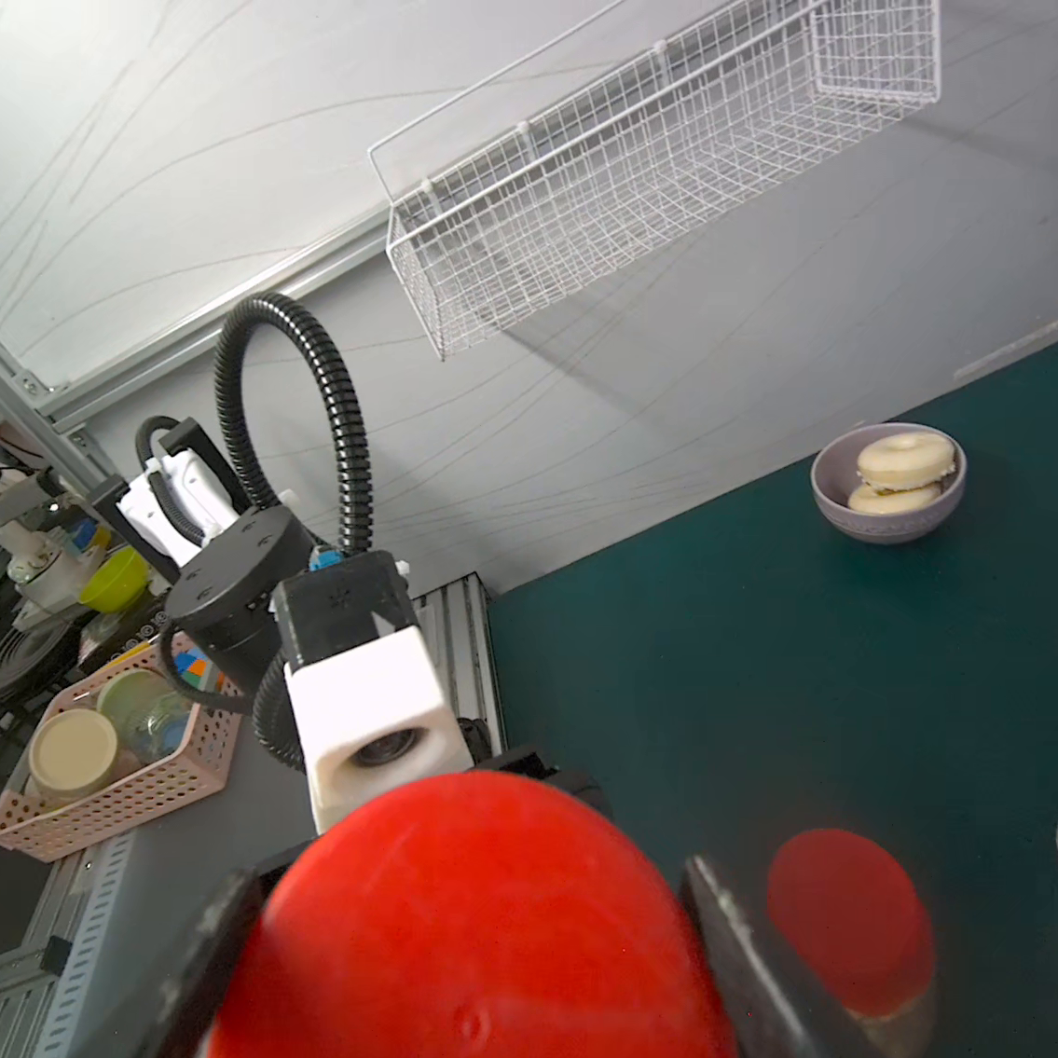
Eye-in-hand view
Which side of the frame, right or left, would you cut away to lose the beige lid at pixel (75, 739) while keeping the red lid at pixel (473, 968)?
=> Left.
With a barrier placed midway between the red lid at pixel (473, 968) and the beige lid at pixel (75, 739), which side of it in the image, left or right, would the arm reach to grab the red lid at pixel (473, 968)?
=> Right.
Starting from the centre of the picture, which direction leads toward the grey bowl at pixel (833, 468), right or left?
=> Right.
If the true camera distance of the red lid at pixel (473, 968) were mistakenly recorded as the distance of the beige lid at pixel (75, 739), would the recorded value for the beige lid at pixel (75, 739) be too high or too low?
=> Too low.
